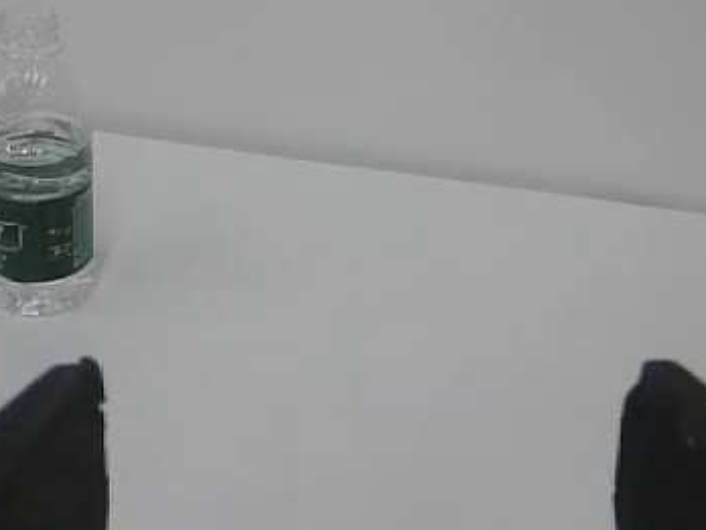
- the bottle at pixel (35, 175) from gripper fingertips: 44.1 centimetres
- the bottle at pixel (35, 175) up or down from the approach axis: down
